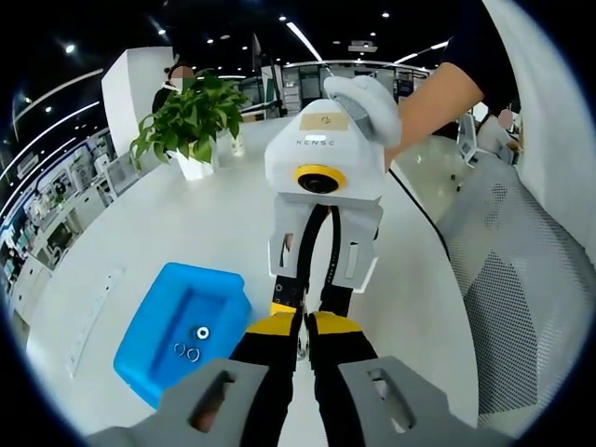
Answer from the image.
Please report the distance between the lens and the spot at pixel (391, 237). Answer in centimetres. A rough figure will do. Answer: 28
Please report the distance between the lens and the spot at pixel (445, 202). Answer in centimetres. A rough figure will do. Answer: 161
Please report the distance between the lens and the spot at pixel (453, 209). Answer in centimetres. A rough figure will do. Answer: 26
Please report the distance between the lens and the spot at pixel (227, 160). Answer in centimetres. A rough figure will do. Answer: 67
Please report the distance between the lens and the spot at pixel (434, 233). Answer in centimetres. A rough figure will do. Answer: 27
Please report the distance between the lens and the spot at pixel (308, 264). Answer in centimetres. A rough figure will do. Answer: 15
